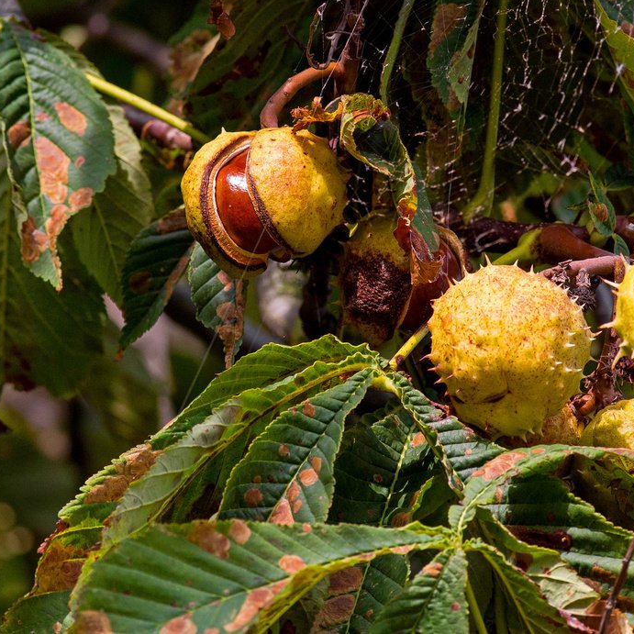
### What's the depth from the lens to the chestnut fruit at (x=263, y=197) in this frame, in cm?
43.4

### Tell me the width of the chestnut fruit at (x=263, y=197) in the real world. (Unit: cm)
4.7

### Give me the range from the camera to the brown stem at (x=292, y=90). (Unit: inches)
17.9

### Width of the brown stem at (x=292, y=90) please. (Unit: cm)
0.5

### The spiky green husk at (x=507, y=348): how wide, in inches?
1.8

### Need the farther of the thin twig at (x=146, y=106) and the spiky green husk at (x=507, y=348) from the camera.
thin twig

